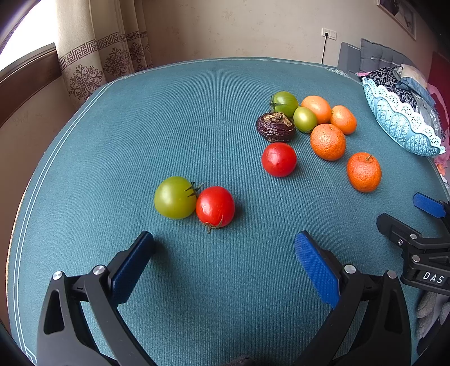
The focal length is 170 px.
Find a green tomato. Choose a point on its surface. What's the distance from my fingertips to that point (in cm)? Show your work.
Where the fingertips would meet: pixel (222, 230), depth ≈ 13.1 cm
Green tomato: pixel (175, 198), depth ≈ 10.7 cm
Forward = object depth − fingertip depth = 10.7 − 13.1 = -2.4 cm
Right of the fingertips ≈ -3.0 cm
Down from the fingertips ≈ -2.6 cm
Total distance = √(forward² + right² + down²) = √((-2.4)² + (-3.0)² + (-2.6)²) = 4.6 cm
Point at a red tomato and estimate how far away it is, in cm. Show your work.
Position in the image: (278, 159)
Edge pixels: (263, 151), (295, 167)
Apparent span = √((295 − 263)² + (167 − 151)²) = 36 px
Actual span ≈ 2.9 cm
Distance from the camera = focal length × actual span / apparent span = 170 × 2.9 / 36 = 13.7 cm
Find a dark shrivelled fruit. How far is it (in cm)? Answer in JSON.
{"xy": [274, 126], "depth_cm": 15.7}
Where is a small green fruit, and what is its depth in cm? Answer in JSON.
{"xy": [305, 120], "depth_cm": 16.7}
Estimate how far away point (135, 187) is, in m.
0.139
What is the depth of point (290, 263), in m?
0.102
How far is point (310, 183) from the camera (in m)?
0.140
